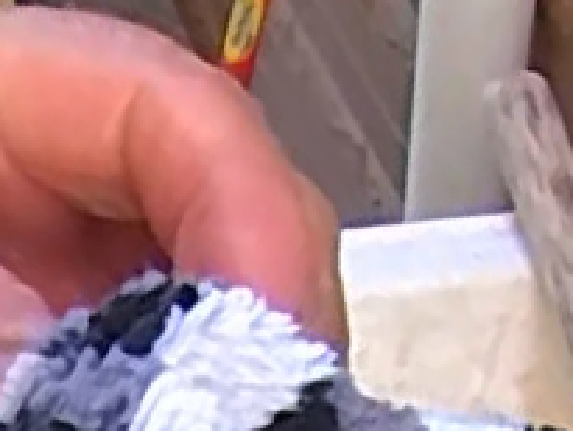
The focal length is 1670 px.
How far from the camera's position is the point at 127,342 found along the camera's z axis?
0.494 feet

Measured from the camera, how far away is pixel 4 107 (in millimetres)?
194

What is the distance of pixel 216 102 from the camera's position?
18.2cm

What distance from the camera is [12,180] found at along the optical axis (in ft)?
0.652

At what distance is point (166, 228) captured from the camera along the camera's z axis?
18.0cm

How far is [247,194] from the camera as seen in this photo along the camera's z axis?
6.88 inches

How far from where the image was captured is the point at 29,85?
192mm

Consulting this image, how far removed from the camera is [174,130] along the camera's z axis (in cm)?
18.1

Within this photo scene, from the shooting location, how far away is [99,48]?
190 mm
